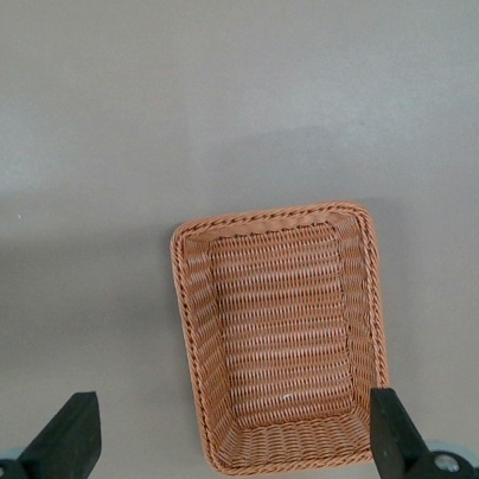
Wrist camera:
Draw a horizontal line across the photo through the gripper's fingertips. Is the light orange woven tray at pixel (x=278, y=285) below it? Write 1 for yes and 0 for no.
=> 0.
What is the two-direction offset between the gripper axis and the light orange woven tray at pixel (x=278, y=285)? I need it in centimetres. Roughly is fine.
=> Move 3 centimetres right and 6 centimetres down.
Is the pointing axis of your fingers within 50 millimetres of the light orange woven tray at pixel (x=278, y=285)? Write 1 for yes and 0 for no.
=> 0
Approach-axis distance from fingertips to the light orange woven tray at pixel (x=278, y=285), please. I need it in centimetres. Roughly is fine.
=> Around 44 centimetres forward.
